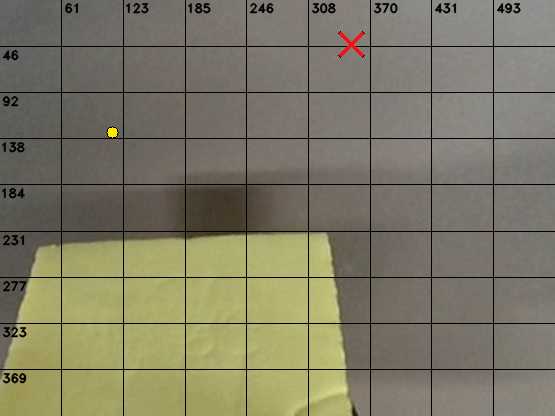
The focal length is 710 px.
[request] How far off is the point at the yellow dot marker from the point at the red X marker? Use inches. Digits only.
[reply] 2.6
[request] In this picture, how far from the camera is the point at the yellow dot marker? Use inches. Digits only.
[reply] 7.2
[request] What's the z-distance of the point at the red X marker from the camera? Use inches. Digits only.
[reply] 6.6
